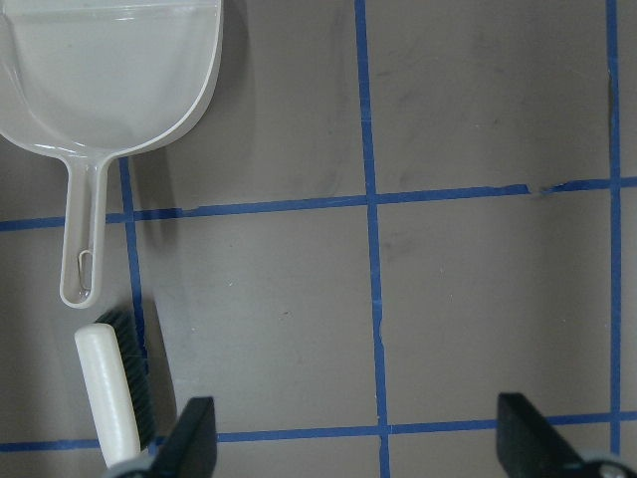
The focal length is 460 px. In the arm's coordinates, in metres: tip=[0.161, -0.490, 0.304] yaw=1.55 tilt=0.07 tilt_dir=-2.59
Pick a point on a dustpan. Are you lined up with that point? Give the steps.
Dustpan: at (110, 75)
Where the gripper would land: (345, 287)
Offset right in the picture ≈ -0.227 m
Offset up in the picture ≈ 0.213 m
Picture right, in the arm's axes = (cos(yaw), sin(yaw)) = (cos(1.55), sin(1.55)) = (0.021, 1.000)
Picture up, in the arm's axes = (-sin(yaw), cos(yaw)) = (-1.000, 0.021)
Move = offset right × picture right + offset up × picture up = -0.227 × (0.021, 1.000) + 0.213 × (-1.000, 0.021) = (-0.218, -0.223) m
Goal = tip + move = (0.161, -0.490) + (-0.218, -0.223) = (-0.057, -0.713) m
Length of the move = √((-0.218)² + (-0.223)²) = 0.312 m
Lined up (within 0.02 m)? 0.312 ≥ 0.02, so no
